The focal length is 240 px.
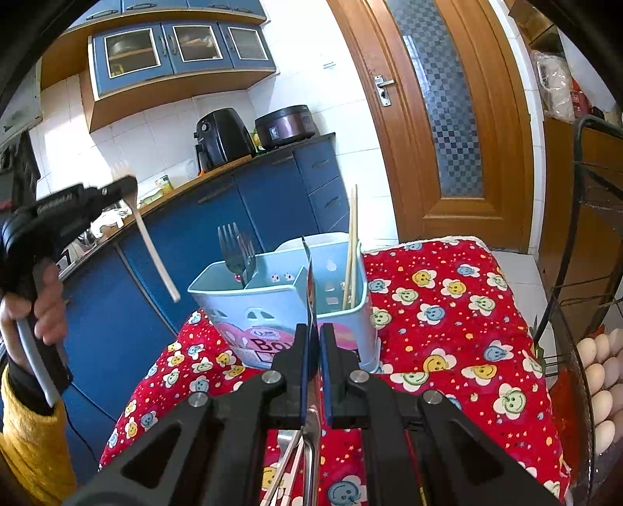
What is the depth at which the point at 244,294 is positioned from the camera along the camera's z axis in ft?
0.68

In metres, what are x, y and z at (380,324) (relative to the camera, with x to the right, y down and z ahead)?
(0.091, 0.072, 0.304)

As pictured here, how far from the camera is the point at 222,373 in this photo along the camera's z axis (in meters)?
0.30

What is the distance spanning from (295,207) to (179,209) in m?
0.56

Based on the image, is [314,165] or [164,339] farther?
[314,165]

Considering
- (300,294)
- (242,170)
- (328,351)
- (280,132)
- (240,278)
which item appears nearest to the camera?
(328,351)

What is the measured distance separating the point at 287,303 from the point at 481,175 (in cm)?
127.8

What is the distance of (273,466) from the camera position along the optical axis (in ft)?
0.57

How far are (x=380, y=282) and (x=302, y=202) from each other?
832 millimetres

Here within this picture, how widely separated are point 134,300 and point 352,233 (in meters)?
0.64

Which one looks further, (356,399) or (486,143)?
(486,143)

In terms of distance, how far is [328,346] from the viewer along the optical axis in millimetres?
98

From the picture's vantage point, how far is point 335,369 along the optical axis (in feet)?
0.28

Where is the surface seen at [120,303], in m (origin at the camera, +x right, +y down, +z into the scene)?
(-0.530, 0.091, 0.497)

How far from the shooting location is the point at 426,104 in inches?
34.50

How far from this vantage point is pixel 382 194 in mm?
1348

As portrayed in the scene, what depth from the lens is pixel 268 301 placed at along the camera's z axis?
20.5 cm

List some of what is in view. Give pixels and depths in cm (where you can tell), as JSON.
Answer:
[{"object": "fork", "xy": [156, 257]}, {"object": "caddy", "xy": [273, 308], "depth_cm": 20.9}, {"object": "flat metal knife", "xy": [310, 284]}, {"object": "red flowered cloth", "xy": [448, 311], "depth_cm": 27.6}]
